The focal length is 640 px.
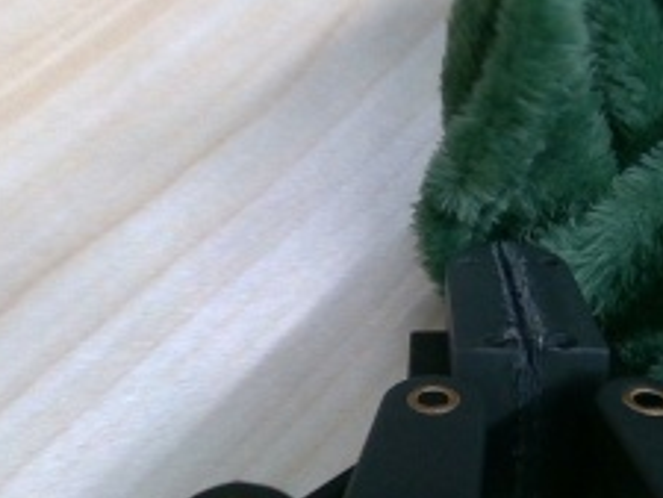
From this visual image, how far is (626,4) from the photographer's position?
0.118 metres

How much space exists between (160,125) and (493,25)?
0.084m

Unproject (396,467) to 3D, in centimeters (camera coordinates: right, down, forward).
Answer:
(0.6, 2.1, 6.0)

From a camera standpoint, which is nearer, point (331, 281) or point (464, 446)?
point (464, 446)

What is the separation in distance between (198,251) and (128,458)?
0.133ft

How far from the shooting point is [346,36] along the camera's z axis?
157 millimetres

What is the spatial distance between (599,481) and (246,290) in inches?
3.18

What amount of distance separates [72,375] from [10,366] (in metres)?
0.011

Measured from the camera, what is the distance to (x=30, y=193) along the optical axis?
0.141 meters

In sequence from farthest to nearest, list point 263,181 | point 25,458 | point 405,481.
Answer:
point 263,181 → point 25,458 → point 405,481

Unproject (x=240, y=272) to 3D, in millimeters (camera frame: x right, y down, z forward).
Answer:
(-18, 5, 134)

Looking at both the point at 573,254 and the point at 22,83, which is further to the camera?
the point at 22,83

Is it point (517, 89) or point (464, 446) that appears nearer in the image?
point (464, 446)

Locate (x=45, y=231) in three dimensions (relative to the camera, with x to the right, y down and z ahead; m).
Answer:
(-0.055, -0.003, 0.138)

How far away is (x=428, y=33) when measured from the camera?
158 millimetres

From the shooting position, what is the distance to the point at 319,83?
0.152 meters

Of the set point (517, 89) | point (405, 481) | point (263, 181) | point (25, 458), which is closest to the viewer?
point (405, 481)

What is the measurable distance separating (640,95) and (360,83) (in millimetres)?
67

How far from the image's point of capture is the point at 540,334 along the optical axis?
0.076m

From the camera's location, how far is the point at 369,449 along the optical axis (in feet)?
0.208

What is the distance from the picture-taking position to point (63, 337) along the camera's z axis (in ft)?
0.425

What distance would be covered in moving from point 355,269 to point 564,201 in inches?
2.04

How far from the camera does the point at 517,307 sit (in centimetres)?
8.2
